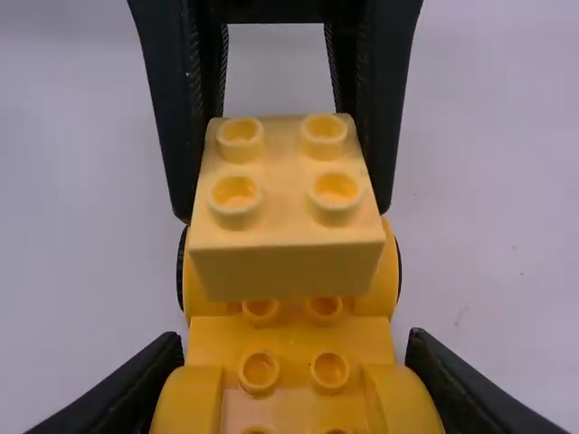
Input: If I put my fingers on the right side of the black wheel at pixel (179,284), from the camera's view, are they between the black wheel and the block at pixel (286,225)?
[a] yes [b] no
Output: a
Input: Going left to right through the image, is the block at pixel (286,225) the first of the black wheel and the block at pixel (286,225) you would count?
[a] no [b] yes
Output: a
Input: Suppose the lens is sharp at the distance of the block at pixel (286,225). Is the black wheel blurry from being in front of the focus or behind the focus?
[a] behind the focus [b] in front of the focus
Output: a
